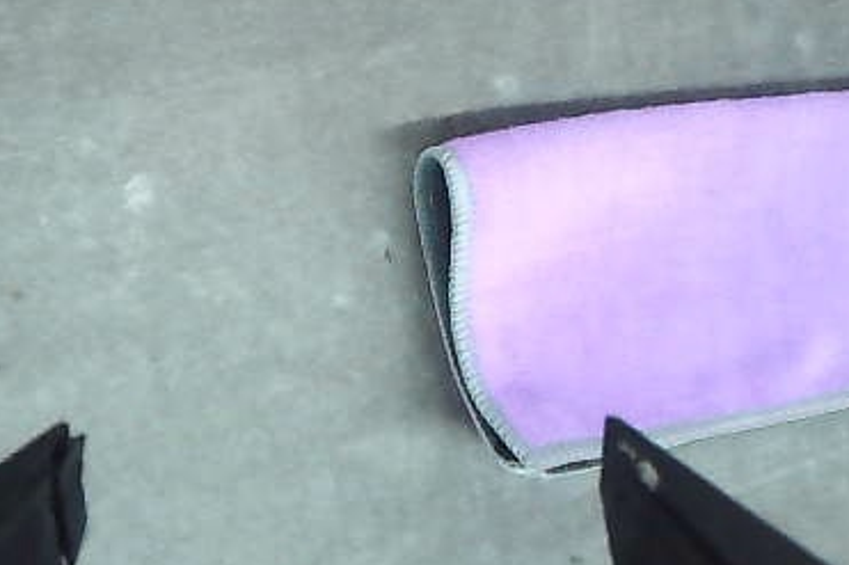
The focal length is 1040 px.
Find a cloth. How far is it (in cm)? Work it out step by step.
Position in the image: (701, 266)
Opposite edges: (711, 102), (772, 418)
Size in pixels = √((772 − 711)² + (418 − 102)²) = 322 px
True size ≈ 11.4 cm
Distance from the camera = focal length × true size / size in pixels = 1040 × 11.4 / 322 = 36.8 cm
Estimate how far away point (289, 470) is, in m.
0.31
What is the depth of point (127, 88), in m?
0.30
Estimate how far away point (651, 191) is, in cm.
34.3
